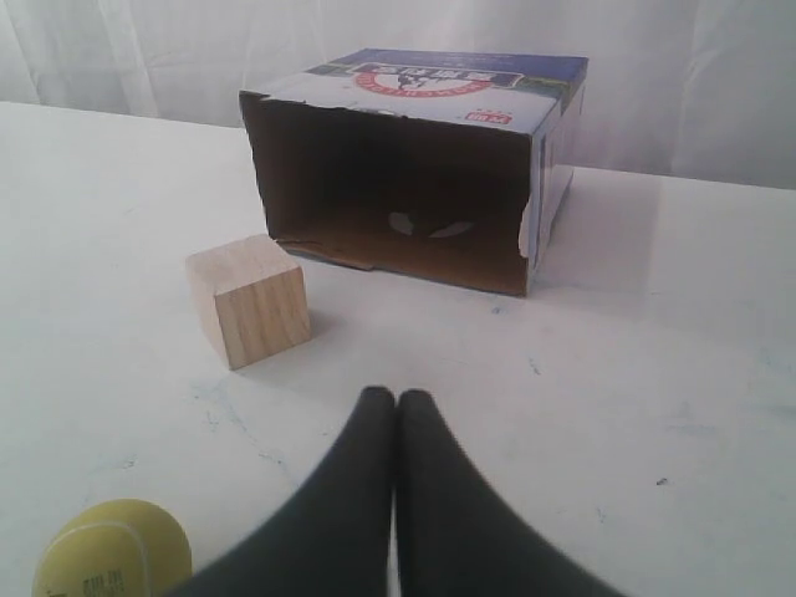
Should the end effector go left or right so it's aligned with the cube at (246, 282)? The answer is left.
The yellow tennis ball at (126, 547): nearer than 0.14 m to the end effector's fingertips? No.
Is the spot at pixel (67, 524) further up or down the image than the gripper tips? In the image, the spot at pixel (67, 524) appears further down.
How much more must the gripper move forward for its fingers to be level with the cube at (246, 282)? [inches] 10.2 in or so.
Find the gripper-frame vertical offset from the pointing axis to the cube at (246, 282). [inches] Move the gripper 2.7 in down.
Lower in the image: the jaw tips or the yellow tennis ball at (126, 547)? In the image, the yellow tennis ball at (126, 547) appears lower than the jaw tips.
